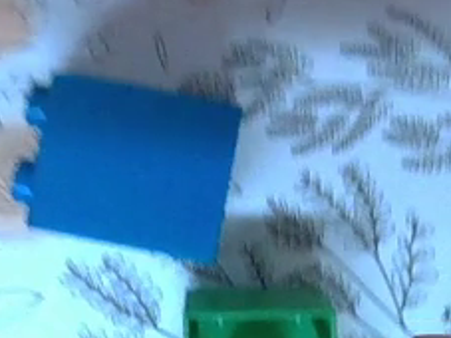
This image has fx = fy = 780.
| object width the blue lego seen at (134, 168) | 4 cm. |
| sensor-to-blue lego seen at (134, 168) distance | 15 cm. |
